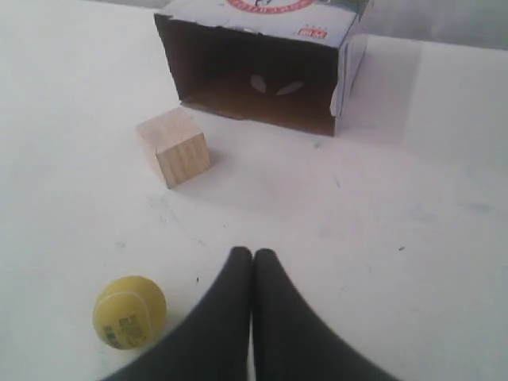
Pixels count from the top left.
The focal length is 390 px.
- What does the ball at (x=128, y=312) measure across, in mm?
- The ball at (x=128, y=312): about 58 millimetres.
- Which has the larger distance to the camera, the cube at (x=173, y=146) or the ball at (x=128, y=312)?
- The farther one is the cube.
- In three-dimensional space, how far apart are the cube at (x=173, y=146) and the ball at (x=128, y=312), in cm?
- 18.3 centimetres or so.
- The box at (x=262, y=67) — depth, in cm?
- Around 63.0 centimetres.
